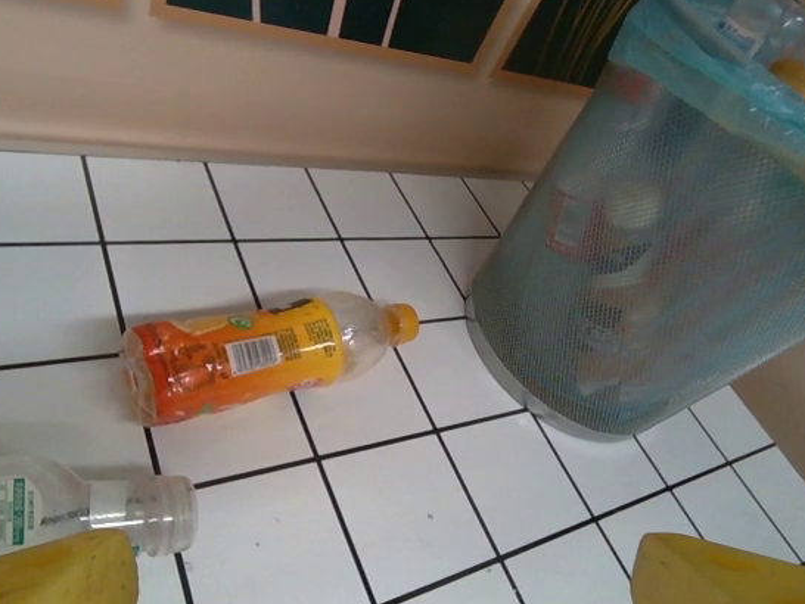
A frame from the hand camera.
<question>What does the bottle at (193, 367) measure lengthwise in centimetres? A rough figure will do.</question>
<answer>20 cm</answer>
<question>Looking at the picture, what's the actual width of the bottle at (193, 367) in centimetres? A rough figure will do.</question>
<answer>5 cm</answer>
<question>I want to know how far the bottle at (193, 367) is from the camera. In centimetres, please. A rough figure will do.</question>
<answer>33 cm</answer>
